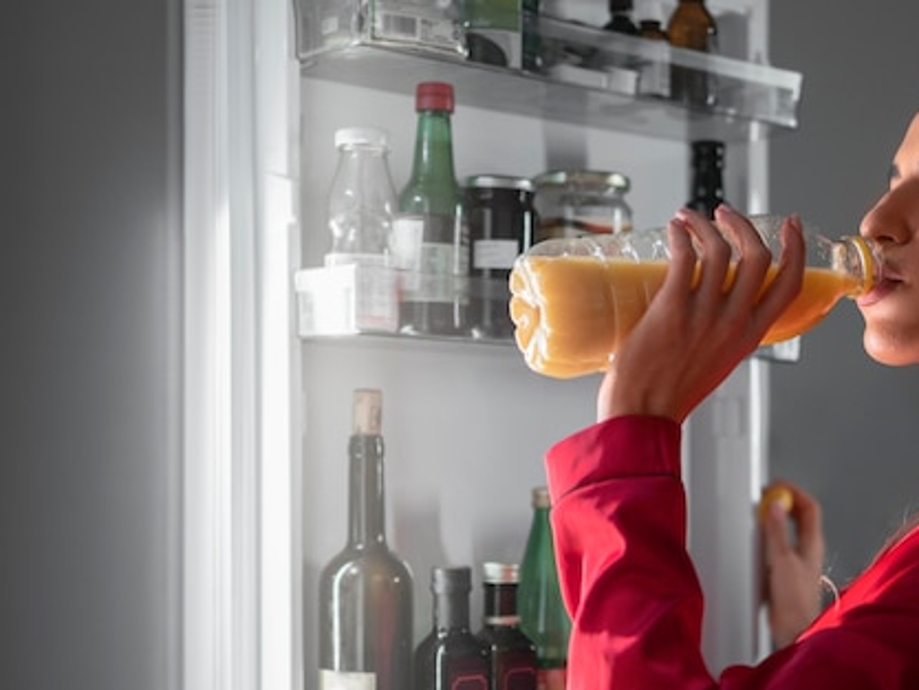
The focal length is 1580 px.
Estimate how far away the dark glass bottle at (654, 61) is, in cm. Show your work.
Endpoints: (651, 0), (655, 96)
Real span ≈ 10.4 cm
Span in the image = √((655 − 651)² + (96 − 0)²) = 96 px
Distance = focal length × real span ÷ span in the image = 1580 × 10.4 ÷ 96 = 171.2 cm
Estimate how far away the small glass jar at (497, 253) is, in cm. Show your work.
Endpoints: (499, 175), (503, 339)
Real span ≈ 16.3 cm
Span in the image = √((503 − 499)² + (339 − 175)²) = 164 px
Distance = focal length × real span ÷ span in the image = 1580 × 16.3 ÷ 164 = 157.0 cm
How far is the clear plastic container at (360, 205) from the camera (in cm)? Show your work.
Endpoints: (365, 127), (357, 262)
Real span ≈ 12.9 cm
Span in the image = √((365 − 357)² + (262 − 127)²) = 135 px
Distance = focal length × real span ÷ span in the image = 1580 × 12.9 ÷ 135 = 151.0 cm
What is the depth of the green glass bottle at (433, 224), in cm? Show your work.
Endpoints: (430, 81), (430, 336)
Real span ≈ 24.5 cm
Span in the image = 336 − 81 = 255 px
Distance = focal length × real span ÷ span in the image = 1580 × 24.5 ÷ 255 = 151.8 cm
